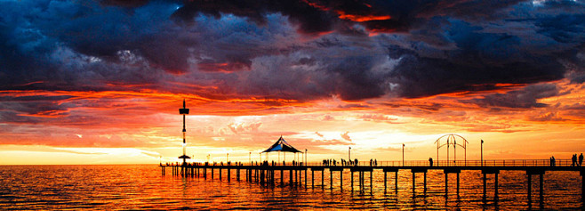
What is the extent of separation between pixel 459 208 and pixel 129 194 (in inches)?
1891

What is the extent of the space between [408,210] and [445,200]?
1279 centimetres

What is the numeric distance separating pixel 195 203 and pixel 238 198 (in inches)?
327

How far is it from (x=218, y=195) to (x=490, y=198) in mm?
36447

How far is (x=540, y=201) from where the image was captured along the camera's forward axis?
61.1 meters

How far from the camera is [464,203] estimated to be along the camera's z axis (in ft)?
193

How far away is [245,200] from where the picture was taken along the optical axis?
63031mm

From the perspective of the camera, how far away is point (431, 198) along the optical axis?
64062 mm

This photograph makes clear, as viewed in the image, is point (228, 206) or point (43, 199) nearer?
point (228, 206)

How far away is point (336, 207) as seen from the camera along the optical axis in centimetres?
5388

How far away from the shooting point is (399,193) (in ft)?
239

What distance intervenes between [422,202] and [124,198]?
1548 inches

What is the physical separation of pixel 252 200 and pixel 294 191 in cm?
1644

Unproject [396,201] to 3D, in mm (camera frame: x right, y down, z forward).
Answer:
(12139, 11253, 60438)

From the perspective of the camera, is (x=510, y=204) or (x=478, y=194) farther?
(x=478, y=194)

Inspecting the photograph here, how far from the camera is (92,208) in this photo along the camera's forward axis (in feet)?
186

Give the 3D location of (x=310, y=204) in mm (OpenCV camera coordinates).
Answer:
(2042, 11057, 57781)

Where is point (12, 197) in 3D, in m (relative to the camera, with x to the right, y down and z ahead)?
(-41.28, 13.52, 76.12)

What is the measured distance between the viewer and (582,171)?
58.0m

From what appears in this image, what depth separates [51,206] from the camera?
6116cm
